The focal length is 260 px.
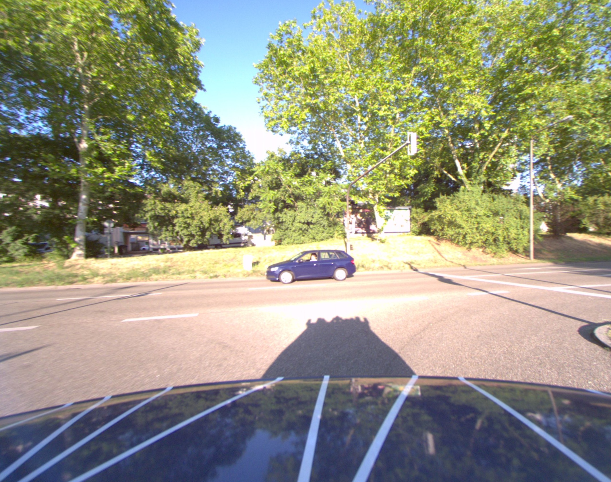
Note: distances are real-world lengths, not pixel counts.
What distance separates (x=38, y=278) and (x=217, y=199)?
71.3 ft

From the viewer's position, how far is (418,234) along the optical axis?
28.0 meters

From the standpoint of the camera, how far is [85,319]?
6.87m

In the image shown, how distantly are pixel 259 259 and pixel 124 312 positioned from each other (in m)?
10.3

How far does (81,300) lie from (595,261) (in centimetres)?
3111

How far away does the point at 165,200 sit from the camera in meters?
23.0

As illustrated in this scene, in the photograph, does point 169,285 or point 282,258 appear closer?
point 169,285

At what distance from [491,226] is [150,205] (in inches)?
1013

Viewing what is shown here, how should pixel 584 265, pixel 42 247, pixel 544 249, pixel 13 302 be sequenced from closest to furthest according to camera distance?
pixel 13 302 < pixel 584 265 < pixel 544 249 < pixel 42 247

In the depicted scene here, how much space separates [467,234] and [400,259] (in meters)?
8.28

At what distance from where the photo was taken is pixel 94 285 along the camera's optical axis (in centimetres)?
1289

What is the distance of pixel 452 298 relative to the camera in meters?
7.60

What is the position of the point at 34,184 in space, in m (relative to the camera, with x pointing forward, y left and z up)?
(19.75, 18.46, 3.85)

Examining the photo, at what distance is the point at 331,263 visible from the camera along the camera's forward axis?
11814mm

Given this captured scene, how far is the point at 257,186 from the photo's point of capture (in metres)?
27.4

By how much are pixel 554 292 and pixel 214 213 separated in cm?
2216

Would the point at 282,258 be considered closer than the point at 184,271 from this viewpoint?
No

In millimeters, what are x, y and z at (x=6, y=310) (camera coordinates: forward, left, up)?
(8407, 8666, -2051)

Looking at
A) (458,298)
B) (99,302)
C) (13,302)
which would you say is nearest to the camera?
(458,298)

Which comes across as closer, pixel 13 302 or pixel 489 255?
pixel 13 302

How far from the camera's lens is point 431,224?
80.3 ft

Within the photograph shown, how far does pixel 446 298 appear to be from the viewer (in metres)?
7.70

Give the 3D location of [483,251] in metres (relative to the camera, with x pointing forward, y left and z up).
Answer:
(20.83, -15.09, -0.88)
